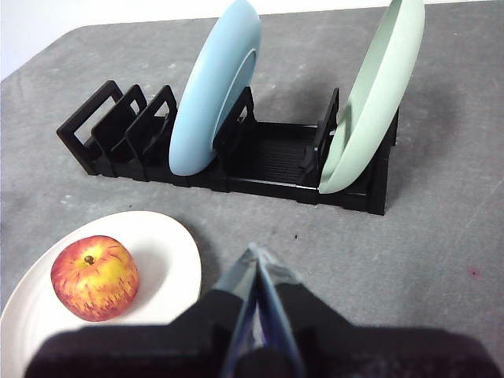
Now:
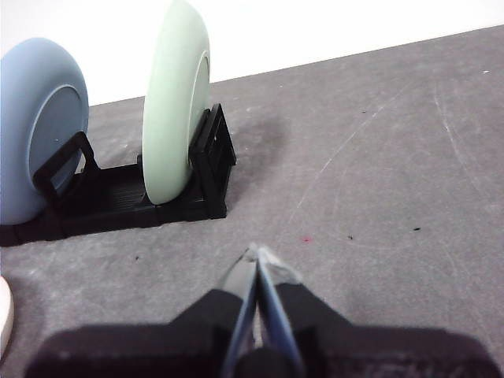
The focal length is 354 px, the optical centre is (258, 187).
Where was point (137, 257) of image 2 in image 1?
[296, 236]
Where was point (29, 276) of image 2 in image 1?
[202, 225]
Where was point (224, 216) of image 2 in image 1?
[383, 213]
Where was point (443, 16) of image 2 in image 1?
out of view
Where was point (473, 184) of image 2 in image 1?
out of view
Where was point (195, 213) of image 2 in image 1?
[354, 204]
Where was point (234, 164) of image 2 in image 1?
[394, 144]
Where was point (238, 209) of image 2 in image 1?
[397, 208]
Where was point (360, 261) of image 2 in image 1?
out of view
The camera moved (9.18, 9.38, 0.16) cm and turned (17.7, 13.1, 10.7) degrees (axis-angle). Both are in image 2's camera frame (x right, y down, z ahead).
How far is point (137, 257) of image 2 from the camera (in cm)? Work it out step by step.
Match in image 1: (296, 236)
Lens distortion: small
Without the rotation = (296, 236) rotated by (-17.7, -13.1, -10.7) degrees = (235, 355)
Shift in x = 235 - 137 = 98 px
Pixels from centre = 235 - 258 = -23 px
Depth = (focal length * move right - pixels from centre * move ahead) / shift = (354 * 9.18 - (-23) * 0.16) / 98 = (3249.72 - (-3.68)) / 98 = 3253.4 / 98 = 33.2 cm
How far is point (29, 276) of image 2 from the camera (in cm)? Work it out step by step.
Match in image 1: (202, 225)
Lens distortion: small
Without the rotation = (202, 225) rotated by (-17.7, -13.1, -10.7) degrees = (125, 370)
Shift in x = 125 - 29 = 96 px
Pixels from centre = 125 - 258 = -133 px
Depth = (focal length * move right - pixels from centre * move ahead) / shift = (354 * 9.18 - (-133) * 0.16) / 96 = (3249.72 - (-21.28)) / 96 = 3271 / 96 = 34.1 cm
